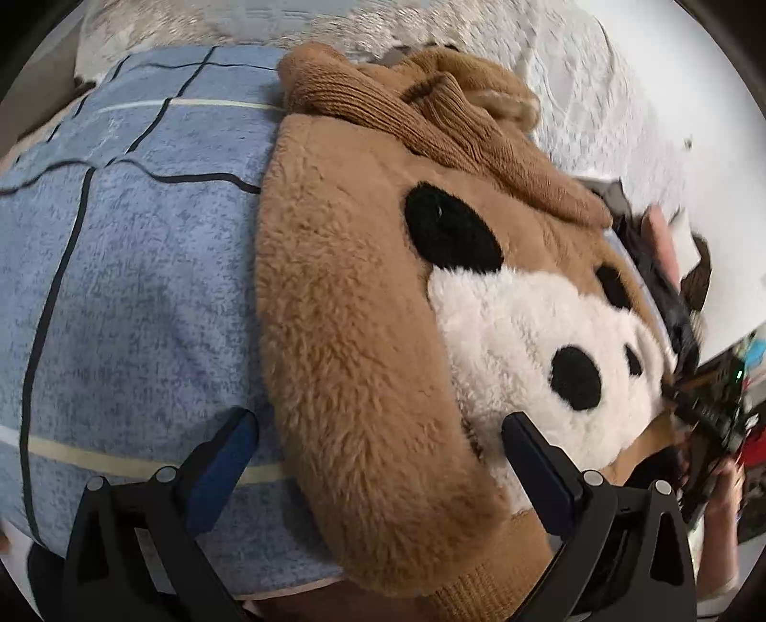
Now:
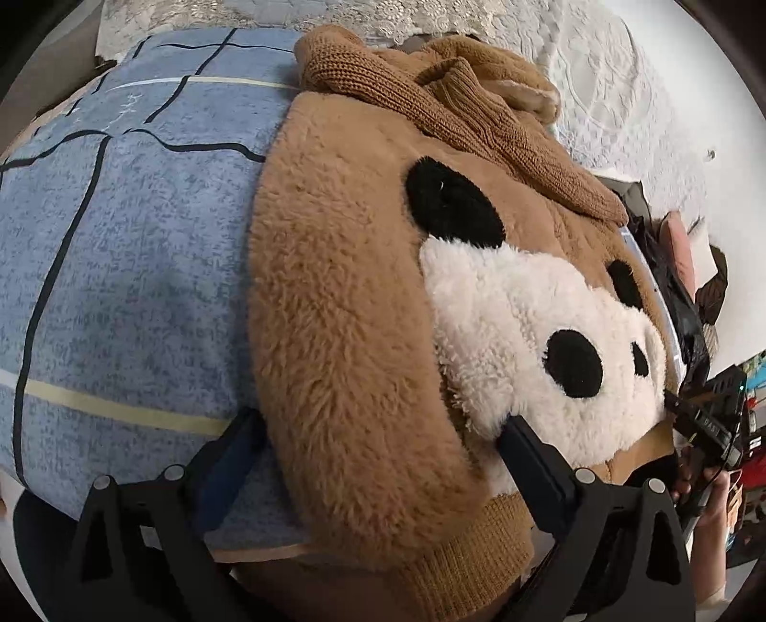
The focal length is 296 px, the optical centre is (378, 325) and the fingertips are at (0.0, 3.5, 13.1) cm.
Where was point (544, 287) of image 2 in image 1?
[543, 307]
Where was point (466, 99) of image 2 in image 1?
[454, 115]
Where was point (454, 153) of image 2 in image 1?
[444, 173]
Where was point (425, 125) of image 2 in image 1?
[414, 143]
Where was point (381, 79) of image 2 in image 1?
[369, 99]
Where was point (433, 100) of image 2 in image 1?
[421, 118]
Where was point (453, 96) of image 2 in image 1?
[441, 113]
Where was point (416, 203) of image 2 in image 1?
[417, 233]
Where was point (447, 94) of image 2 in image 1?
[434, 111]
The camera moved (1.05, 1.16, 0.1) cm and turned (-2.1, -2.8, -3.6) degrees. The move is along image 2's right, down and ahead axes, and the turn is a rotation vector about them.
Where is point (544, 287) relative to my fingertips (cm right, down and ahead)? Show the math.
In image 1: (543, 307)
Lens distortion: large, but it mostly cancels out here
With the camera's turn undone = (543, 307) rotated by (2.1, 2.8, 3.6) degrees = (564, 307)
Disparity in x = 564 − 544 = 20 px
Pixels from centre = 564 − 378 = 186 px
Depth = (focal length × move right − pixels from centre × move ahead) / disparity = (296 × 1.05 − 186 × 0.1) / 20 = (310.8 − 18.6) / 20 = 292.2 / 20 = 14.6 cm
Right of the camera ≈ 9.3 cm
Down from the camera ≈ -2.1 cm
Offset = (right, down, depth) − fingertips = (9.3, -2.1, 14.6) − (0.0, 3.5, 13.1) = (9.3, -5.6, 1.5) cm
Between the fingers? no
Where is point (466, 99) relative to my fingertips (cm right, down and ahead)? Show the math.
In image 1: (454, 115)
Lens distortion: too large to triangulate
Depth ≈ 20.1 cm
Right of the camera ≈ 8.0 cm
Down from the camera ≈ -20.6 cm
Offset = (right, down, depth) − fingertips = (8.0, -20.6, 20.1) − (0.0, 3.5, 13.1) = (8.0, -24.1, 7.0) cm
Between the fingers? no
